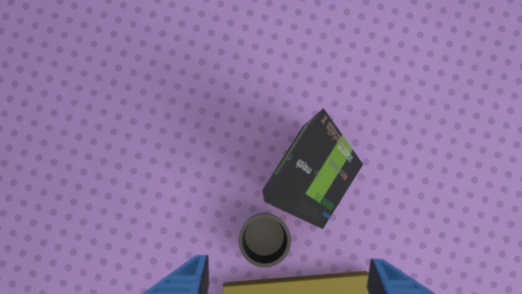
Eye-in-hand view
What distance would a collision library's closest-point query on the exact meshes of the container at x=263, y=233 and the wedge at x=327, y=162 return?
8mm

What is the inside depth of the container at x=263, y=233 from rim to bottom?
15mm

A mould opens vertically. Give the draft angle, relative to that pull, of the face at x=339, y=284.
90°

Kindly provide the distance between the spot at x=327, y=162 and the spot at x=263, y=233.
71mm

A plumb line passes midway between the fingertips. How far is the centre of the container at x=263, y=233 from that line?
10mm

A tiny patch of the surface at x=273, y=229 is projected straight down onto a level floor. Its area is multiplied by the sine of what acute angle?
90°

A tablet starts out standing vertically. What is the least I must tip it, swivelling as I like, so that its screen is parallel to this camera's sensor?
87°

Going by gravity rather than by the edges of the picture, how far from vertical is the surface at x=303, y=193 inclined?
30°

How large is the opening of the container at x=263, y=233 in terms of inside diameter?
27mm

